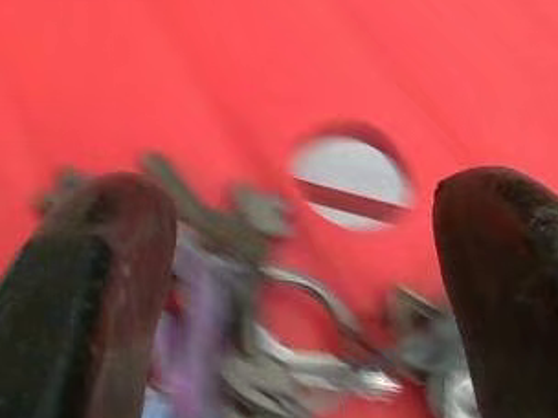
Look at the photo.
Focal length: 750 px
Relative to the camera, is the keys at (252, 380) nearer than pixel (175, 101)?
Yep

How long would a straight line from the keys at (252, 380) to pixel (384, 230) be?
Around 5.0 centimetres

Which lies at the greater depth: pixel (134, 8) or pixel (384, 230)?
Pixel (134, 8)

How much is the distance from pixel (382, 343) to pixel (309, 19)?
Around 9.7 centimetres

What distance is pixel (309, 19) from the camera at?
Around 21.4 centimetres

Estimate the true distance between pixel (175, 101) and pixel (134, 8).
Around 3.7 centimetres

